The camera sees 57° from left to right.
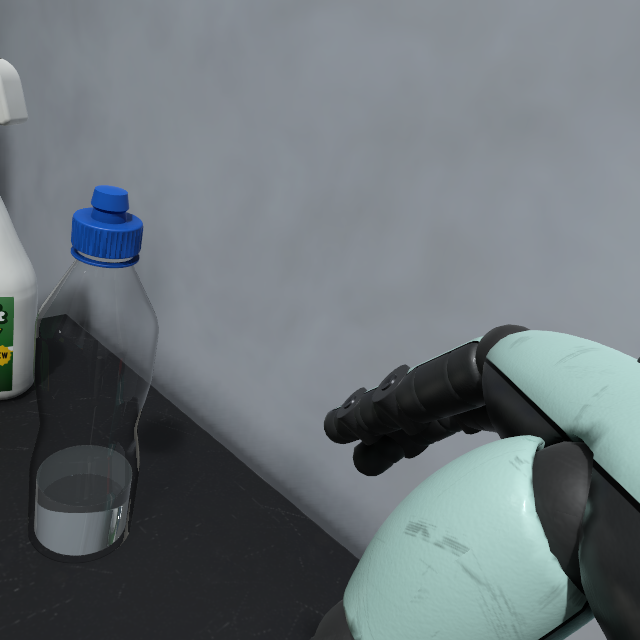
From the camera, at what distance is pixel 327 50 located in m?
0.387

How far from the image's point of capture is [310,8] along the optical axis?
38.9 cm

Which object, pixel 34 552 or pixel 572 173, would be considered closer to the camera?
pixel 572 173

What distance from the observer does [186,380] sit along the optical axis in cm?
55.4

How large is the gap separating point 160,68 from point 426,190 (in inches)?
10.83

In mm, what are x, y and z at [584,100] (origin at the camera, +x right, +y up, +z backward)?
(133, 110, -296)

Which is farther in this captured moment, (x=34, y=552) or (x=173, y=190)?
(x=173, y=190)

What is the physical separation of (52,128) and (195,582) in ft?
1.600

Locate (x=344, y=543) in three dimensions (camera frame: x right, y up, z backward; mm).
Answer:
(19, -176, -462)

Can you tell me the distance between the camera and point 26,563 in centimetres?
36.6

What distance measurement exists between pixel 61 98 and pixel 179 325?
0.273 meters

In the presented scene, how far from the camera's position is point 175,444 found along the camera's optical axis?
1.635 feet

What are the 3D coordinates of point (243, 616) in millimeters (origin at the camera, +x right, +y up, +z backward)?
(-48, -186, -369)

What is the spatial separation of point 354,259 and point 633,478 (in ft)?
1.133

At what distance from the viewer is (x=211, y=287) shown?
1.660 ft

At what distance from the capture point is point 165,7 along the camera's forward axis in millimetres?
477

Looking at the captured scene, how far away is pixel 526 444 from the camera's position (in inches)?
3.07

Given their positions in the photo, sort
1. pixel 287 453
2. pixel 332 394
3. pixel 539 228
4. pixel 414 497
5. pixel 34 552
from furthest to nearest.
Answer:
pixel 287 453 > pixel 332 394 > pixel 34 552 > pixel 539 228 > pixel 414 497

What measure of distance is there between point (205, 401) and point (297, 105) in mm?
275

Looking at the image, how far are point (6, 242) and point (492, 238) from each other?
35.7cm

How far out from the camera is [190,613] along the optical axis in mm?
363

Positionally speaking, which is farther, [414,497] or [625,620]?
[414,497]

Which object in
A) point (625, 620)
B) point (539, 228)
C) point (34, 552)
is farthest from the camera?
point (34, 552)
